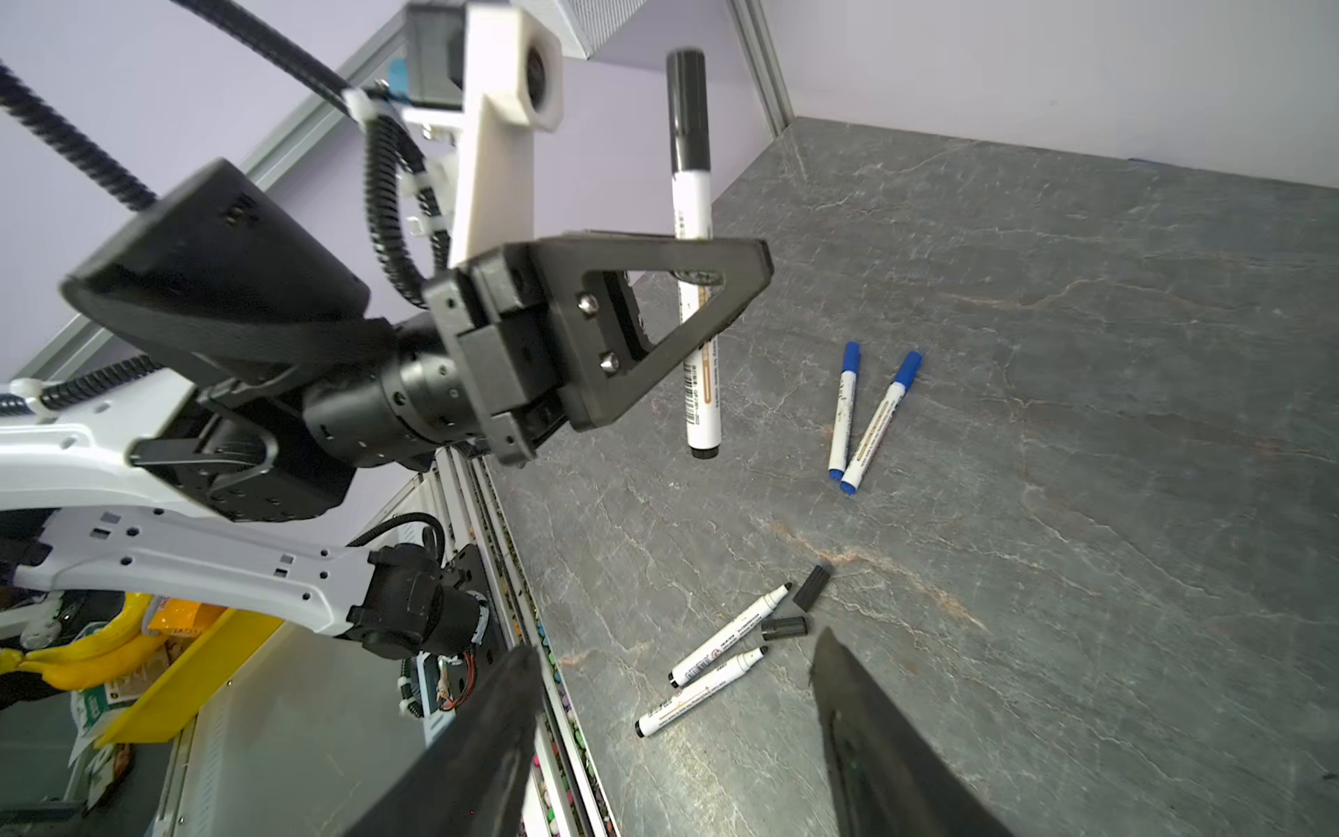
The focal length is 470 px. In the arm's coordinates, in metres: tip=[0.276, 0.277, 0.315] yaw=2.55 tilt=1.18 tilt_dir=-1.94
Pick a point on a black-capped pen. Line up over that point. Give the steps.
Black-capped pen: pixel (692, 197)
Where the gripper would land: (892, 747)
Error right in the picture: about 0.014 m (measured parallel to the ground, though from here the point appears left of the landing spot)
Error up in the picture: about 0.136 m
Picture right, in the arm's axes = (cos(yaw), sin(yaw)) = (cos(2.55), sin(2.55)) = (-0.830, 0.558)
Picture up, in the arm's axes = (-sin(yaw), cos(yaw)) = (-0.558, -0.830)
Move = error right * picture right + error up * picture up = 0.014 * (-0.830, 0.558) + 0.136 * (-0.558, -0.830) = (-0.088, -0.105) m
Target = tip + move = (0.276, 0.277) + (-0.088, -0.105) = (0.188, 0.172) m
Length of the move = sqrt((-0.088)^2 + (-0.105)^2) = 0.137 m
Lined up to begin with (within 0.02 m)? 0.137 >= 0.02, so no
